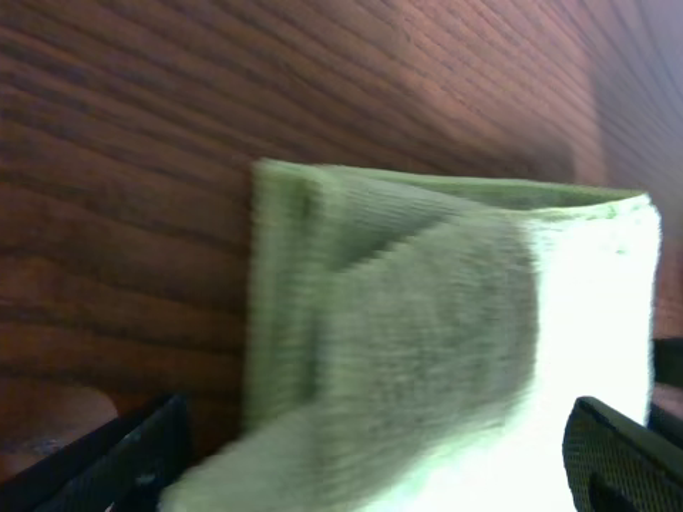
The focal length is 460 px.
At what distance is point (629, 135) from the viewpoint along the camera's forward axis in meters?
0.223

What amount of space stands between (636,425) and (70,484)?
8.6 cm

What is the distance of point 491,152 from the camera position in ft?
0.516

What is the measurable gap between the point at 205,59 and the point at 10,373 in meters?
0.070

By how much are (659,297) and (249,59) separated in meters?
0.280

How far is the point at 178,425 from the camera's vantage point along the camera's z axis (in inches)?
3.76

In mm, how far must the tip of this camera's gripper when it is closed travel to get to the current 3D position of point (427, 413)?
13

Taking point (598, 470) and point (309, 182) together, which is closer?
point (598, 470)

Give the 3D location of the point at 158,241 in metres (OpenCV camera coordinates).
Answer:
(-0.037, -0.003, 0.096)

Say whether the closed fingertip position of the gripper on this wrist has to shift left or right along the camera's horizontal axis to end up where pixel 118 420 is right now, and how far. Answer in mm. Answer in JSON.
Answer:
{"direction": "left", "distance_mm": 43}

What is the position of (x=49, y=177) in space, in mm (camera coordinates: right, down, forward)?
(-51, -14, 84)

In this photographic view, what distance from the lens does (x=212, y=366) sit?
105 millimetres

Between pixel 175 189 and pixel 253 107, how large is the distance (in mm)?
26

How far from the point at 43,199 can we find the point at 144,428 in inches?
1.72

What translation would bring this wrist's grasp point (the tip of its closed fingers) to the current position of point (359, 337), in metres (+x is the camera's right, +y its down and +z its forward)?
(-0.002, -0.017, 0.000)

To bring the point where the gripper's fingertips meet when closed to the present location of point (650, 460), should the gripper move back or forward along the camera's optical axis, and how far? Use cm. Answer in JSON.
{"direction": "back", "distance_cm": 3.1}

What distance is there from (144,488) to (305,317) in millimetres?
44

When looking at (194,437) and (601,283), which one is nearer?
(194,437)

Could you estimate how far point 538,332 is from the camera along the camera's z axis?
11.5 cm

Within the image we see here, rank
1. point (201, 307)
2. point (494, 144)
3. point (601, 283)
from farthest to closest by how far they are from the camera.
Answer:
1. point (494, 144)
2. point (601, 283)
3. point (201, 307)

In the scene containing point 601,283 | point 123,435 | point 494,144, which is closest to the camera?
point 123,435

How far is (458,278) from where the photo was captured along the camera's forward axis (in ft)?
0.342

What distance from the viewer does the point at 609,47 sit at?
203 millimetres

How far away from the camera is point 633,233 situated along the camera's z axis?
0.478 ft

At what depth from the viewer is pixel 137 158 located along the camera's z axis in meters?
0.092

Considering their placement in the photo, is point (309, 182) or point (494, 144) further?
point (494, 144)

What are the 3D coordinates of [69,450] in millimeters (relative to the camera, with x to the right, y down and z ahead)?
(-40, 29, 70)
